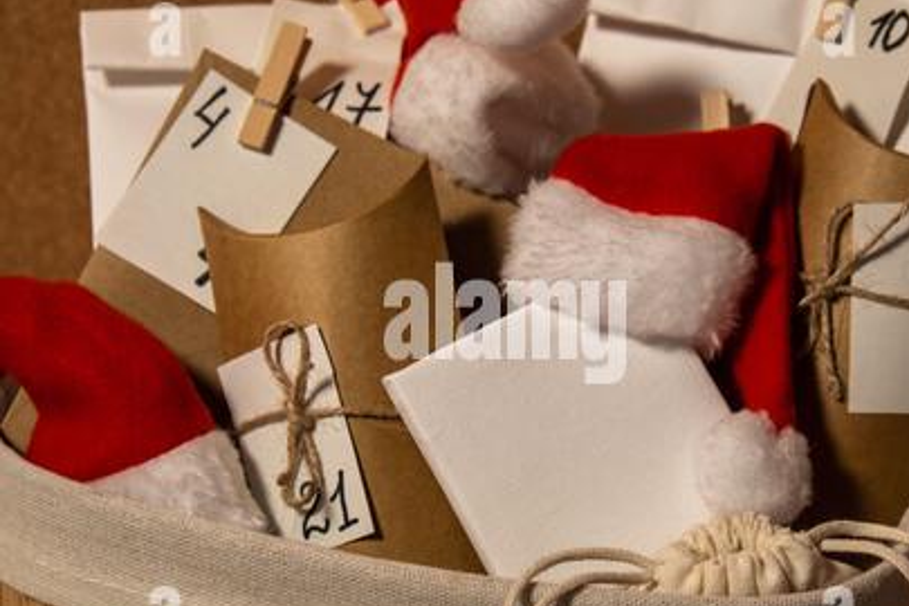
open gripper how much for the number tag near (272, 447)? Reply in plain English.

The breadth of the number tag near (272, 447) is about 3.0 cm.

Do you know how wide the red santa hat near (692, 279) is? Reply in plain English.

The red santa hat near (692, 279) is approximately 8.0 cm in width.

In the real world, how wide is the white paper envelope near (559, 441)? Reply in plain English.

The white paper envelope near (559, 441) measures 8.5 cm across.

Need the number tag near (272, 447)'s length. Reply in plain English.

The real-world length of the number tag near (272, 447) comes to approximately 6.0 cm.

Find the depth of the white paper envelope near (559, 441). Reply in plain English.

In this image, the depth of the white paper envelope near (559, 441) is roughly 57.0 cm.

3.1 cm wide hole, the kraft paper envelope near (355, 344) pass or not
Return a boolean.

false

